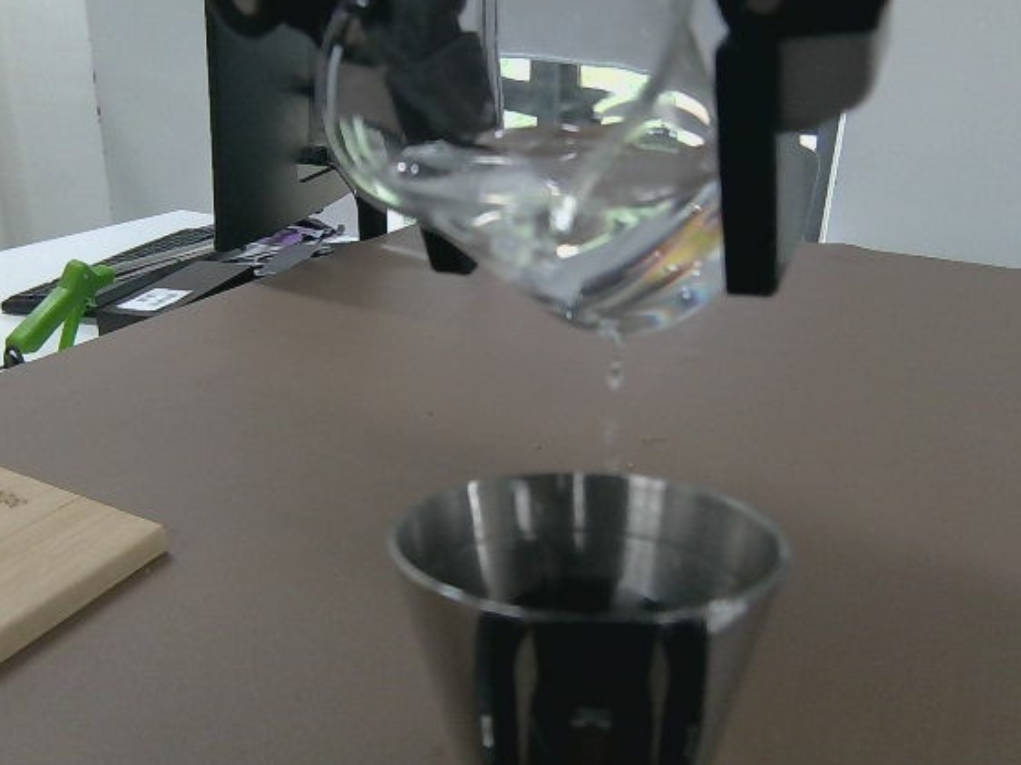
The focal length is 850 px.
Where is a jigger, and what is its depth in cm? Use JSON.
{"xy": [618, 676], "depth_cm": 8.9}
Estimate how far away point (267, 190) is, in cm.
102.7
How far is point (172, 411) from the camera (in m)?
0.641
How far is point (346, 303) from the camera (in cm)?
89.8
